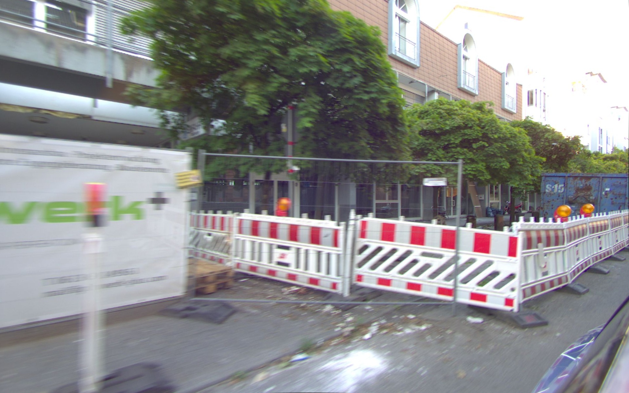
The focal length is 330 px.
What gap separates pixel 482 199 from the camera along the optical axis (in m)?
24.5

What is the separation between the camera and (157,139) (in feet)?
42.9

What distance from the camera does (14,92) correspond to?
8.14 metres

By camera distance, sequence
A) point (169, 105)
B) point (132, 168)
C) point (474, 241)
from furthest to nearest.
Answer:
point (474, 241) → point (169, 105) → point (132, 168)

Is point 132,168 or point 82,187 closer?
point 82,187

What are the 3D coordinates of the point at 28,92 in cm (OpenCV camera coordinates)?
(-719, -248, 832)

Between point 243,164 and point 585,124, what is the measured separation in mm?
48753

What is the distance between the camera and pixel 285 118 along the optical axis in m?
6.04

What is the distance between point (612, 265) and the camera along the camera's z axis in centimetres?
723

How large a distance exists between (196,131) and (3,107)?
4594mm

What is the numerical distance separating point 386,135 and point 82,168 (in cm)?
504

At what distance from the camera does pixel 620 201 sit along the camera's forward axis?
11.0 meters

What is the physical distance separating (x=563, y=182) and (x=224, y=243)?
1271 cm

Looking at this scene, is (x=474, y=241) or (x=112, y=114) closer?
(x=112, y=114)

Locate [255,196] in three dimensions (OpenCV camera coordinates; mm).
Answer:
(-2140, 116, 12592)

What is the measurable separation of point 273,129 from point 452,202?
18662 mm

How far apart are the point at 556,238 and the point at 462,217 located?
57.8 feet

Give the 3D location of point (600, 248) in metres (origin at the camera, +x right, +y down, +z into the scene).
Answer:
(6.46, 1.19, 7.25)

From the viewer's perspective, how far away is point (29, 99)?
832cm

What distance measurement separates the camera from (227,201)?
1192 centimetres

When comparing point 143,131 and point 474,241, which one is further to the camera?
point 143,131

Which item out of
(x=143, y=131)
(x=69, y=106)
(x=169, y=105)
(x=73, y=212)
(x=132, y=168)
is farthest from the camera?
(x=143, y=131)

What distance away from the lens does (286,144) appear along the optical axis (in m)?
6.04
